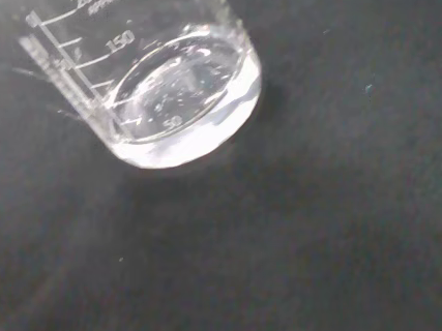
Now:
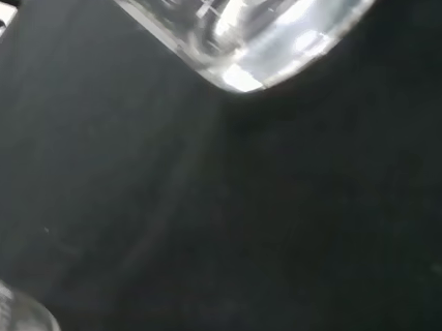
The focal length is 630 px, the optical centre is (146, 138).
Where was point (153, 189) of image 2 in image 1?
[53, 239]
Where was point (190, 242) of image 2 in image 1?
[95, 295]
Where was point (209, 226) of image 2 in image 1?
[112, 283]
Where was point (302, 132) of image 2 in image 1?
[190, 221]
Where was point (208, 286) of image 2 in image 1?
out of view
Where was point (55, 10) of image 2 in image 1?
out of view
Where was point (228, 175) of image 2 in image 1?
[127, 242]
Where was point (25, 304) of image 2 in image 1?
out of view
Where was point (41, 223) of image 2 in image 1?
out of view
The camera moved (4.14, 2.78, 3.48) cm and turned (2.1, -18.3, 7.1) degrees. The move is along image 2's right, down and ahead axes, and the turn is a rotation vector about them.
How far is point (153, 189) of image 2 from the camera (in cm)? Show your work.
Same point in image 1: (53, 239)
Lens distortion: small
Corrected for the turn = (53, 239) rotated by (-2.1, 18.3, -7.1) degrees = (271, 262)
Shift in x = 271 - 153 = 118 px
Pixels from centre = 271 - 146 = 125 px
Depth = (focal length × move right - pixels from centre × move ahead) / shift = (630 × 4.14 - 125 × 3.48) / 118 = (2608.2 - 435) / 118 = 2173.2 / 118 = 18.4 cm
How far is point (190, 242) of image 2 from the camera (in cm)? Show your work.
Same point in image 1: (95, 295)
Lens distortion: small
Corrected for the turn = (95, 295) rotated by (-2.1, 18.3, -7.1) degrees = (322, 318)
Shift in x = 322 - 190 = 132 px
Pixels from centre = 322 - 146 = 176 px
Depth = (focal length × move right - pixels from centre × move ahead) / shift = (630 × 4.14 - 176 × 3.48) / 132 = (2608.2 - 612.48) / 132 = 1995.72 / 132 = 15.1 cm
